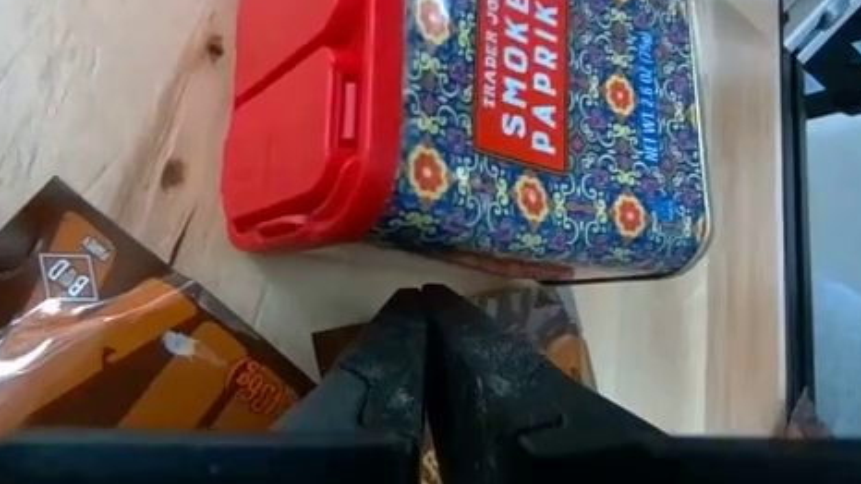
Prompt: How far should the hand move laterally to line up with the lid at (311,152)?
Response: 1.7cm left.

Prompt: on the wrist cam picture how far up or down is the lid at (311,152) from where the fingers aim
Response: 3.3cm up.

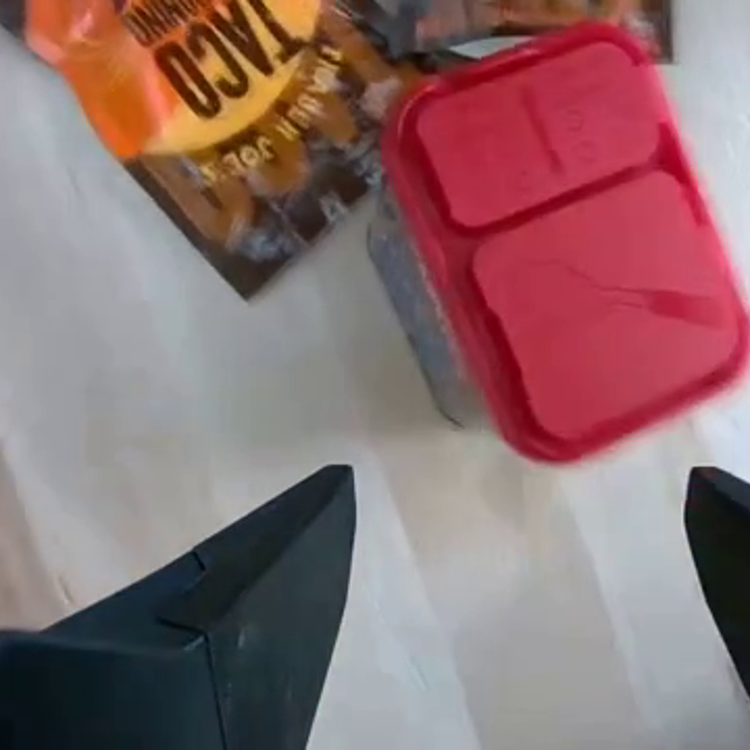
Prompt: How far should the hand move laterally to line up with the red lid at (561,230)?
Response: 0.6cm right.

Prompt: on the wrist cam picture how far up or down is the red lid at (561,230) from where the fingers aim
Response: 4.0cm up.

